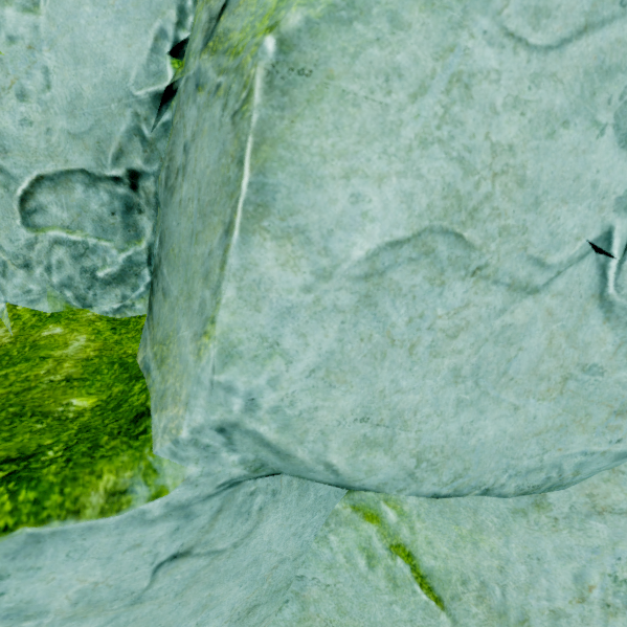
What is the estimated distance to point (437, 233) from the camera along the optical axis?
567 millimetres

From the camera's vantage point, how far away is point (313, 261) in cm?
53

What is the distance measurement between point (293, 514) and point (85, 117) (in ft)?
3.69

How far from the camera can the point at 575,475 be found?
32.1 inches

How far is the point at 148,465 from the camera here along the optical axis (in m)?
0.61

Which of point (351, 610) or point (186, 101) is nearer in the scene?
point (186, 101)

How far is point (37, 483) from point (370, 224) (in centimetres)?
68

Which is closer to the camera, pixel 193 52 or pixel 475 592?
pixel 193 52

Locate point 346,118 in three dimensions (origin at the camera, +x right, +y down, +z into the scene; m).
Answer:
(0.05, -0.29, 0.51)

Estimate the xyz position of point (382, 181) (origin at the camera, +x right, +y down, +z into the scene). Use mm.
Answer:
(106, -203, 522)

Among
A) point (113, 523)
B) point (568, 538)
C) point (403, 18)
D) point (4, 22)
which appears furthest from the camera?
point (568, 538)

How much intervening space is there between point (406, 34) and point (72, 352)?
0.94 meters

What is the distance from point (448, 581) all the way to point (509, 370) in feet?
2.31

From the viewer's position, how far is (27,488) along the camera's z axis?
53 cm

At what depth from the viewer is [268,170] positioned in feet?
1.66

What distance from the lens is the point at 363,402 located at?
0.61 meters

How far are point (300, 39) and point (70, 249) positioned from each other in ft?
2.52

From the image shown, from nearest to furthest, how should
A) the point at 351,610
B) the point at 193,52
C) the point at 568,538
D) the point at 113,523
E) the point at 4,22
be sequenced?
the point at 113,523, the point at 193,52, the point at 4,22, the point at 568,538, the point at 351,610

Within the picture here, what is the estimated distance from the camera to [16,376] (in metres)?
0.73

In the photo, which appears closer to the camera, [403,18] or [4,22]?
[403,18]

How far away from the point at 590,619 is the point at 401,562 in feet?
1.57

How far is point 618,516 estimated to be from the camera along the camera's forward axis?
85 centimetres

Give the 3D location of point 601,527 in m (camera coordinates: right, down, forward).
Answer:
(0.74, 0.55, 0.86)
